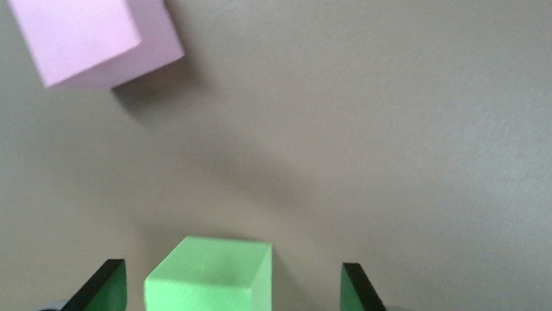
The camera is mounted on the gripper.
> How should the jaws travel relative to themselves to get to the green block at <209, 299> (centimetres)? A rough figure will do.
2 centimetres left, then 2 centimetres down, then 3 centimetres forward
